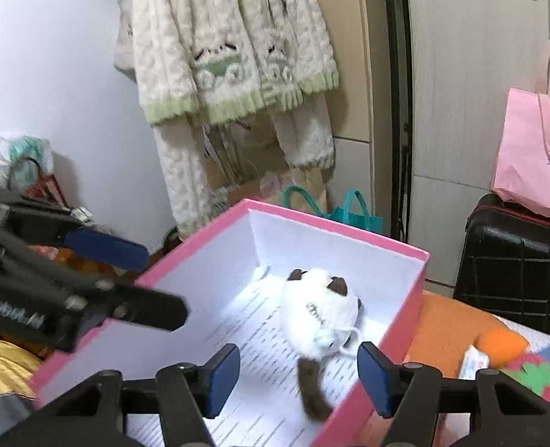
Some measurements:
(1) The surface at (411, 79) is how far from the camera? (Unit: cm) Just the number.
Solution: 81.5
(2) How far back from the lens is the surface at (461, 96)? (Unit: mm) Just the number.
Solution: 751
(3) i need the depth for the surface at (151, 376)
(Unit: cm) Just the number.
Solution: 31.8
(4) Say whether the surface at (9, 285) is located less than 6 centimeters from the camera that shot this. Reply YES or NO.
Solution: NO
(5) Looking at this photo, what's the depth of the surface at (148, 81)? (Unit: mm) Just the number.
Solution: 707
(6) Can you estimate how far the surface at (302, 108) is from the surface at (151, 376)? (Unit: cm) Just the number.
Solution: 94.3
